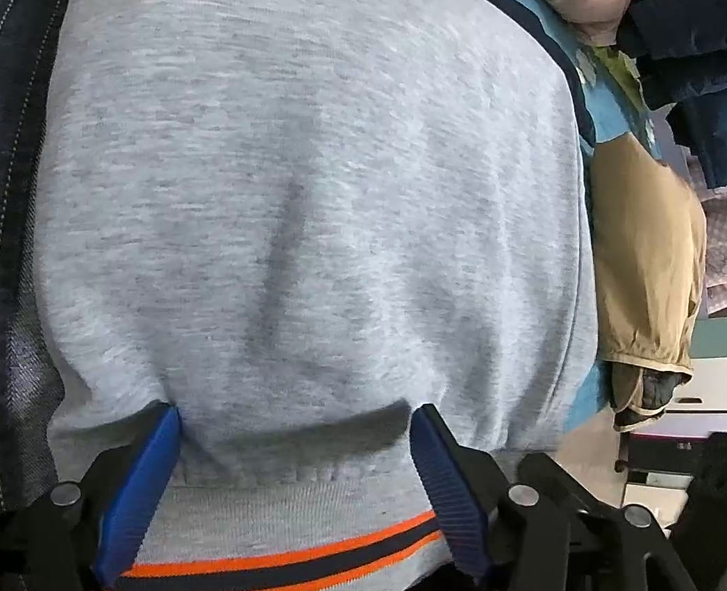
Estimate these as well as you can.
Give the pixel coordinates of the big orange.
I'd need a view that shows the big orange, and this one doesn't.
The surface at (x=327, y=32) from the surface at (x=26, y=28), distance? Reply in plain English.
4.4 inches or so.
depth of the surface at (x=532, y=378)
Reply in plain English.
7.1 inches from the camera.
Estimate the camera's range to the grey sweatshirt near (x=310, y=187). Reply in plain English.
I'd estimate 4.1 inches.
